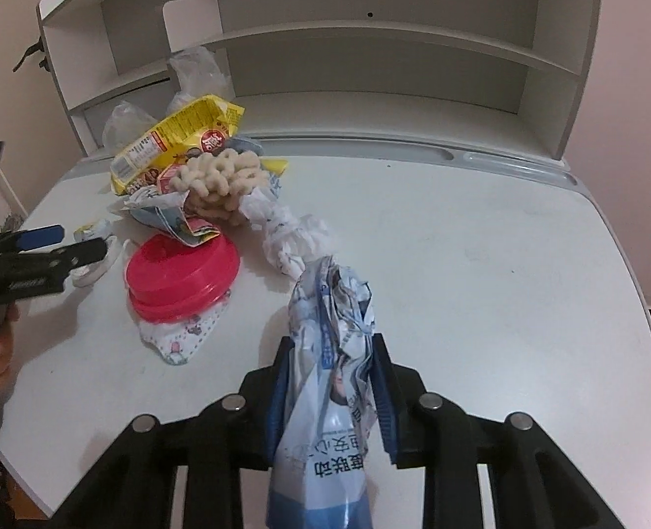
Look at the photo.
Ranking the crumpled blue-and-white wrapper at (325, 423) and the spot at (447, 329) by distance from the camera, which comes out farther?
The spot at (447, 329).
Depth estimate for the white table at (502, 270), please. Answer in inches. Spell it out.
Seven inches.
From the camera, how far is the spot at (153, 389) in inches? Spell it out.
Six inches.
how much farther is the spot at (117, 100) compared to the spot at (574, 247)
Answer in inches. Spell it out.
Five inches.
